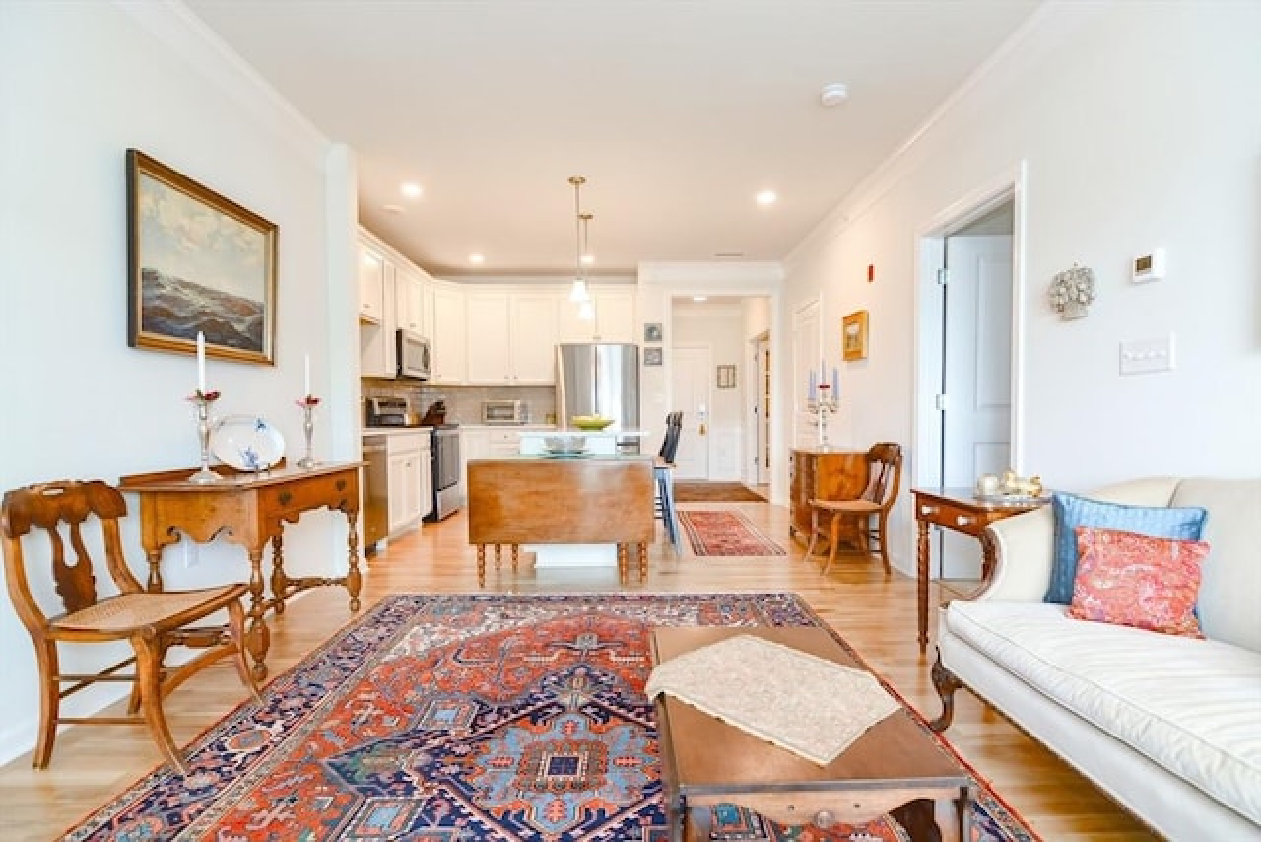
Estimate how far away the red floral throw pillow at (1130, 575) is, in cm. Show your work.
Edge pixels: (1075, 574), (1199, 589)
True size ≈ 33.2 cm
Size in the image = sqrt((1199 - 1075)^2 + (589 - 574)^2) = 125 px
Focal length ≈ 580 px
Depth = focal length * true size / size in the image = 580 * 33.2 / 125 = 154.0 cm
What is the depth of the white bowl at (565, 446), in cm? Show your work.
Edge pixels: (544, 444), (585, 444)
True size ≈ 28.9 cm
Size in the image = 585 - 544 = 41 px
Depth = focal length * true size / size in the image = 580 * 28.9 / 41 = 408.8 cm
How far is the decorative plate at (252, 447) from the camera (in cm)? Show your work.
Edge pixels: (209, 444), (285, 444)
True size ≈ 33.4 cm
Size in the image = 285 - 209 = 76 px
Depth = focal length * true size / size in the image = 580 * 33.4 / 76 = 254.9 cm
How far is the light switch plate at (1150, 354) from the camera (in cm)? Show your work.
Edge pixels: (1118, 357), (1175, 352)
True size ≈ 18.4 cm
Size in the image = sqrt((1175 - 1118)^2 + (357 - 352)^2) = 57 px
Depth = focal length * true size / size in the image = 580 * 18.4 / 57 = 187.2 cm
